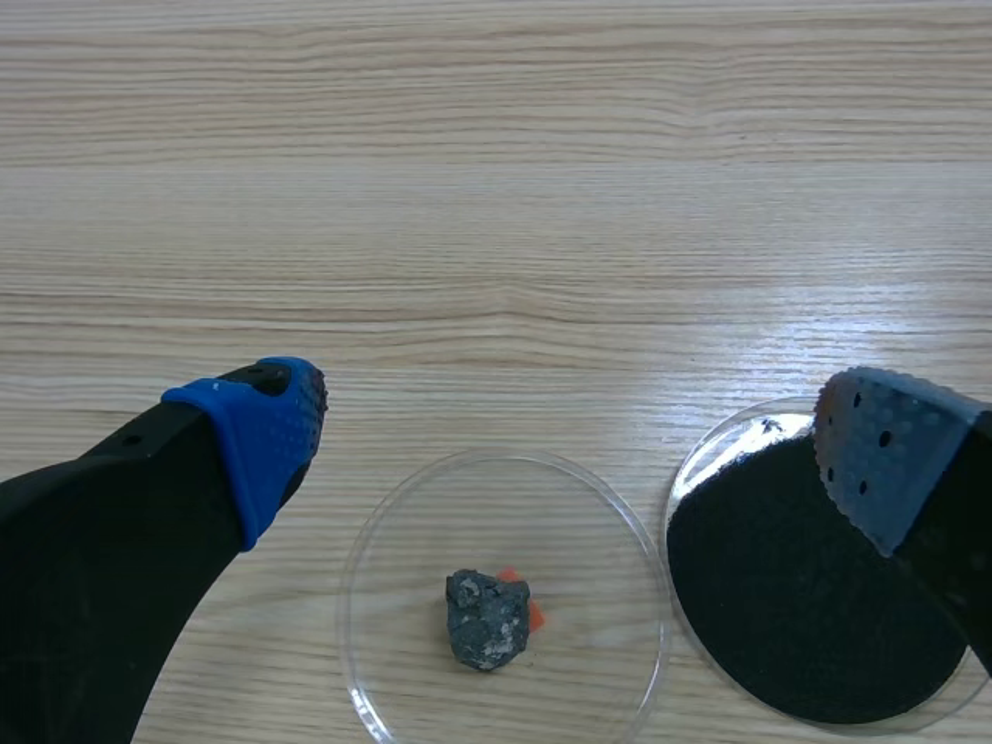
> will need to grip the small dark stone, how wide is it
roughly 2.2 centimeters
